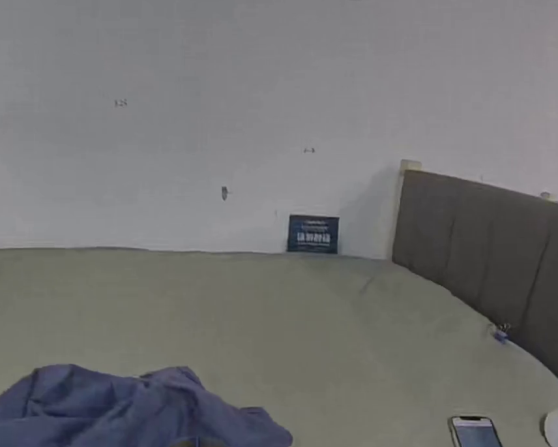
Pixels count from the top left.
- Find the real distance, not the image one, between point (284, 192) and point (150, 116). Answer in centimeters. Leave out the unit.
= 49.1
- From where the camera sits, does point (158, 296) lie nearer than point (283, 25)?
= Yep.
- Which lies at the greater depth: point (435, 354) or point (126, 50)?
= point (126, 50)
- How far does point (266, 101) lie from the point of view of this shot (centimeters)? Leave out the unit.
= 114.9
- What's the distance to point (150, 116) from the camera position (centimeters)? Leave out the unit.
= 108.0
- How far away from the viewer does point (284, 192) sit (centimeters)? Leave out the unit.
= 121.9
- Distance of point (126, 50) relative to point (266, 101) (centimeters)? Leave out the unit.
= 46.7
